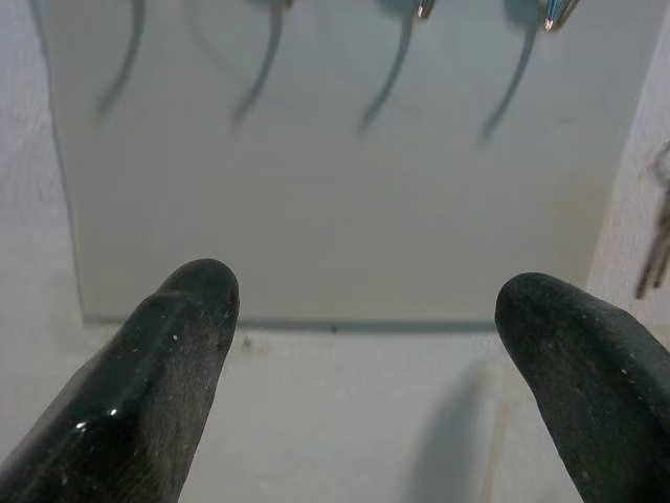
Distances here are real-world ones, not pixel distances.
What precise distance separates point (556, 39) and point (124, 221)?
21.7cm

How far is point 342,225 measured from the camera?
21.2cm

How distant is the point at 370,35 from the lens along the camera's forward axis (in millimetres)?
181

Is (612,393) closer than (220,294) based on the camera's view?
Yes

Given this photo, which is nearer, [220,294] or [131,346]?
[131,346]

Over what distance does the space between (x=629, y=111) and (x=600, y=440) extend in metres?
0.196

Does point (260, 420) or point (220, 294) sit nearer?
point (220, 294)

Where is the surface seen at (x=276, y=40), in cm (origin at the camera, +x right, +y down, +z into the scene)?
(-2.6, -9.1, 17.9)

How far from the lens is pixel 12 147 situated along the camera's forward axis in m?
0.188

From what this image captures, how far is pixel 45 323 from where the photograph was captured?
0.736 ft

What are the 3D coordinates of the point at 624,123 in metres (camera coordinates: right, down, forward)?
(0.140, -0.064, 0.205)

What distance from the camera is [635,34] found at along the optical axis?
189mm

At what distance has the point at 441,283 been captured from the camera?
230 millimetres

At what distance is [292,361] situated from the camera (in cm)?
24.5

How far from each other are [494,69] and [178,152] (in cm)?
14.9

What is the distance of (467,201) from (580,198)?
0.200 feet

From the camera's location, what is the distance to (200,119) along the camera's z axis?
18.8 cm

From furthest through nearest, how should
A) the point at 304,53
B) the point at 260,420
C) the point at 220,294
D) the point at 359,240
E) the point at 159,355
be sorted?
the point at 260,420 → the point at 359,240 → the point at 304,53 → the point at 220,294 → the point at 159,355

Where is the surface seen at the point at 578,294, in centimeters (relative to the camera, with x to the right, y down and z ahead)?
(4.6, 0.8, 8.0)

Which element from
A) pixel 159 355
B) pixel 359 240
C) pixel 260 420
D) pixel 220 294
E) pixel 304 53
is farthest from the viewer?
pixel 260 420

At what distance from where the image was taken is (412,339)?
0.804 ft

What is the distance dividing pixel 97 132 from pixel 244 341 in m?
0.127

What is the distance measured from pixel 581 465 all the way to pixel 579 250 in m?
0.186
